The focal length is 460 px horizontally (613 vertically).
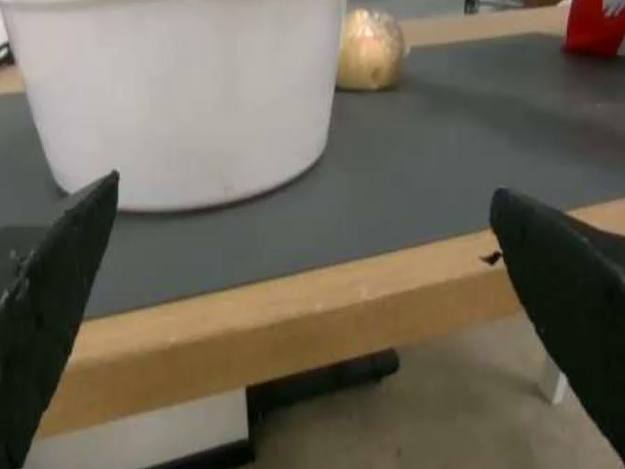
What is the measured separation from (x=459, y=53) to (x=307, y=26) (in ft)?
1.291

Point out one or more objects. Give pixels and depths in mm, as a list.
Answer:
- bowl (180, 84): 205 mm

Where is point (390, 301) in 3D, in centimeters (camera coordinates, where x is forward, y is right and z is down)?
(20.0, 3.3, 2.1)

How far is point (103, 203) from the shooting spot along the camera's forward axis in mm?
112

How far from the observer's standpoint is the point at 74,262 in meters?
0.097

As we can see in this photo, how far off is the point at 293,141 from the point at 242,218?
0.146 feet

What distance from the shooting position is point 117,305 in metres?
0.184

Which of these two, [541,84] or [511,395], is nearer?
[541,84]

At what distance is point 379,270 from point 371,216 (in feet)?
0.129

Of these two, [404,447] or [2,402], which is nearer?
[2,402]

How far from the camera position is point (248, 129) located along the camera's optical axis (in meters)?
0.230

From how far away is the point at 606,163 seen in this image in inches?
11.52

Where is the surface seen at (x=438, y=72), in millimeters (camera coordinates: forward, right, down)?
(491, 133, -130)

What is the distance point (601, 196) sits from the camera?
0.260 m

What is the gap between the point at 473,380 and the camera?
134.4cm

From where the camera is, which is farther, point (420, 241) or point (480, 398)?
point (480, 398)

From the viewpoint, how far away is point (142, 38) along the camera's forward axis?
193mm

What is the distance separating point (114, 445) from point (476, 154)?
964mm
